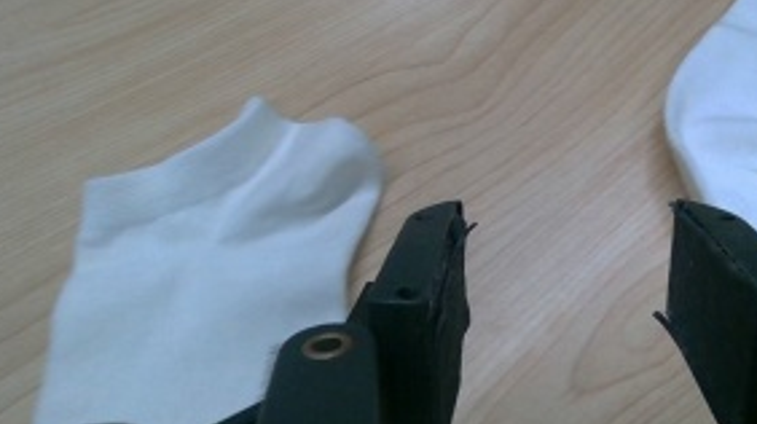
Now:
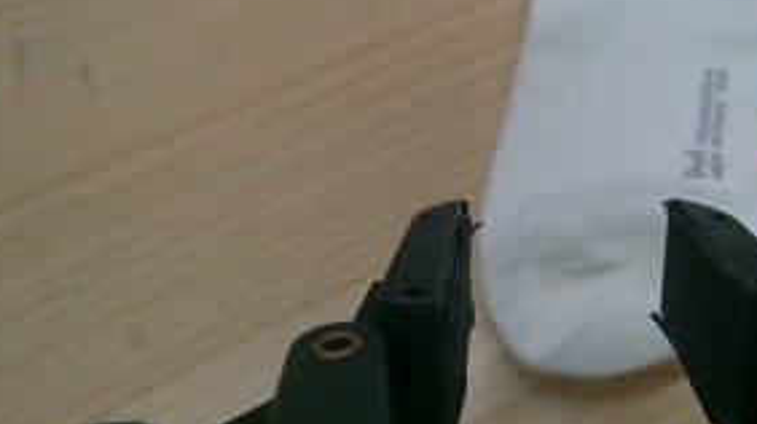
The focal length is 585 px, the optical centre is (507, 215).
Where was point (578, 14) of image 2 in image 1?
[132, 296]
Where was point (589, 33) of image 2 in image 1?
[144, 318]
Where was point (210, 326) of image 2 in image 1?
out of view
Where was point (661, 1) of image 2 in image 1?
[228, 262]
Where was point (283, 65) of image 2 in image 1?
out of view
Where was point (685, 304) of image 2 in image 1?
on the gripper
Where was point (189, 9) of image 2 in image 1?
out of view
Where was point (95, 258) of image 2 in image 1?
out of view
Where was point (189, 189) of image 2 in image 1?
out of view
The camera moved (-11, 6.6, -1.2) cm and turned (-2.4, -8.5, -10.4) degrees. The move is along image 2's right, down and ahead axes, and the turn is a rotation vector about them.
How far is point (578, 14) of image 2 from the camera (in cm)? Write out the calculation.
In image 1: (132, 296)
Lens distortion: small
Without the rotation = (132, 296) rotated by (2.4, 8.5, 10.4) degrees = (240, 210)
Parallax in x = 240 − 578 = -338 px
Pixels from centre = 240 − 507 = -267 px
Depth = (focal length × move right − pixels from centre × move ahead) ÷ parallax = (585 × (-11) − (-267) × (-1.2)) ÷ (-338) = (-6435 − 320.4) ÷ (-338) = -6755.4 ÷ (-338) = 20.0 cm
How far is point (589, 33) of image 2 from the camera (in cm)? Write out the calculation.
In image 1: (144, 318)
Lens distortion: small
Without the rotation = (144, 318) rotated by (2.4, 8.5, 10.4) degrees = (246, 232)
Parallax in x = 246 − 589 = -343 px
Pixels from centre = 246 − 507 = -261 px
Depth = (focal length × move right − pixels from centre × move ahead) ÷ parallax = (585 × (-11) − (-261) × (-1.2)) ÷ (-343) = (-6435 − 313.2) ÷ (-343) = -6748.2 ÷ (-343) = 19.7 cm
